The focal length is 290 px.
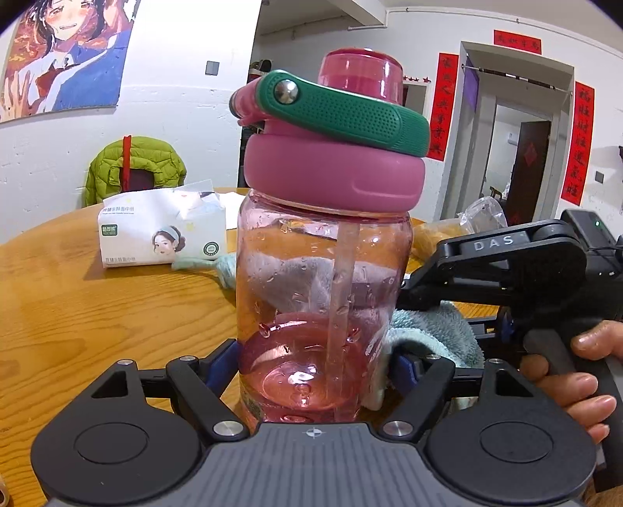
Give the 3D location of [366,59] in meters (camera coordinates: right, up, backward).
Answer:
(0.018, 0.073, -0.078)

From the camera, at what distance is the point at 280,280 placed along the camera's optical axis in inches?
3.71

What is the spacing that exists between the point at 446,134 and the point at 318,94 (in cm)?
274.2

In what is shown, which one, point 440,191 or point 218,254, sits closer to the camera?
point 218,254

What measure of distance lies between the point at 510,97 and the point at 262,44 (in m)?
3.405

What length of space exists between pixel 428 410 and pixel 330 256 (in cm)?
5.4

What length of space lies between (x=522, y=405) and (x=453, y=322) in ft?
0.284

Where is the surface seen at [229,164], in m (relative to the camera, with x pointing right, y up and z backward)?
(-0.553, 0.701, -1.703)

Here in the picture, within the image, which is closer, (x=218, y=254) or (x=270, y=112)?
(x=270, y=112)

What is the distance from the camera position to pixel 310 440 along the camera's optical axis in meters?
0.056

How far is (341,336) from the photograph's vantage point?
100 millimetres

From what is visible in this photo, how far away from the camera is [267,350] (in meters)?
0.106

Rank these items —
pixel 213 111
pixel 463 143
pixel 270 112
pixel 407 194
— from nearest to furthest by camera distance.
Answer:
pixel 270 112 → pixel 407 194 → pixel 213 111 → pixel 463 143

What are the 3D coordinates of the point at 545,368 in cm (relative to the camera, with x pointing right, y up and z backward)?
(13.3, -5.4, -12.1)

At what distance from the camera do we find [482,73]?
2443 mm

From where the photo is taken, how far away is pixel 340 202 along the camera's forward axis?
0.085m

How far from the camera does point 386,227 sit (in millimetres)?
94

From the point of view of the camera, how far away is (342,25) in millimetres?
2362

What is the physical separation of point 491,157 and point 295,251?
4288mm

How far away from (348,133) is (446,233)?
34.3 centimetres

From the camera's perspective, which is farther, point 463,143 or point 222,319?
point 463,143

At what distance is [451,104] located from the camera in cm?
208.9

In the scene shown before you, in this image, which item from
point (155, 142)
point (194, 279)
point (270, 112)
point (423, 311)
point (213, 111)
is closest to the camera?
point (270, 112)
